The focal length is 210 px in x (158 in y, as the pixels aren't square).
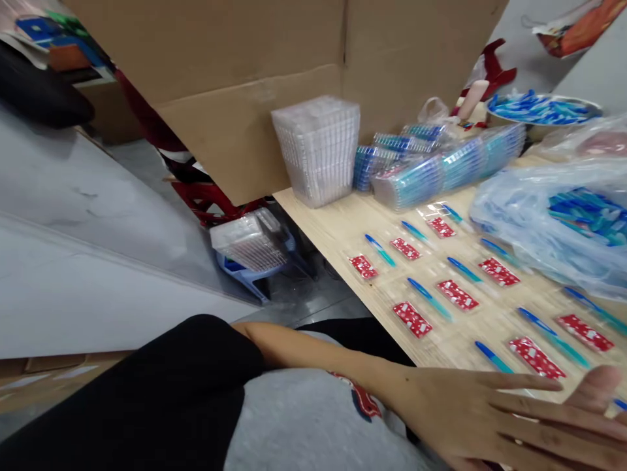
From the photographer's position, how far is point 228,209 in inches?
53.00

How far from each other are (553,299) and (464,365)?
0.252 metres

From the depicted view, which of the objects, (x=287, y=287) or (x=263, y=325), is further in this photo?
(x=287, y=287)

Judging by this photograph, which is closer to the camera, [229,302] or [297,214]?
[297,214]

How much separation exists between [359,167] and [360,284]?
40.2 cm

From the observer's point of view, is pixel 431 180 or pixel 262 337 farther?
pixel 431 180

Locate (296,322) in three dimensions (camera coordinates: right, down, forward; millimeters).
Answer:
(-82, 580, 1037)

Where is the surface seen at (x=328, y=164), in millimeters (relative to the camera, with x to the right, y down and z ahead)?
(35, -213, 472)

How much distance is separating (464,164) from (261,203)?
1338 millimetres

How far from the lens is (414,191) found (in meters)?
0.503

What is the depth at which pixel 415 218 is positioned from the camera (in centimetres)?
53.3

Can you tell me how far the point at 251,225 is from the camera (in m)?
0.643

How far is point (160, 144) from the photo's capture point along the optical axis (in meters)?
0.840

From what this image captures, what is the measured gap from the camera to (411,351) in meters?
0.349

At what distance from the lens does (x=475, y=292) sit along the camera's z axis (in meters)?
0.398

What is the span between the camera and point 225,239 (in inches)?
24.10

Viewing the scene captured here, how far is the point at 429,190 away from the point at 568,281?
0.361 metres

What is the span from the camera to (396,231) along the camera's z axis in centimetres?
50.8

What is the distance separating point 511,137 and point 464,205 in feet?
0.823

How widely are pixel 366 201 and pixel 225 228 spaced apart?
0.431 metres

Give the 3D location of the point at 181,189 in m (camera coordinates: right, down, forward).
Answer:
(-0.745, -0.348, 1.214)

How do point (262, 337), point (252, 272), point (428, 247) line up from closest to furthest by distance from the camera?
point (262, 337) → point (428, 247) → point (252, 272)

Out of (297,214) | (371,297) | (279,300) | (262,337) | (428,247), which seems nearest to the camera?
(262,337)
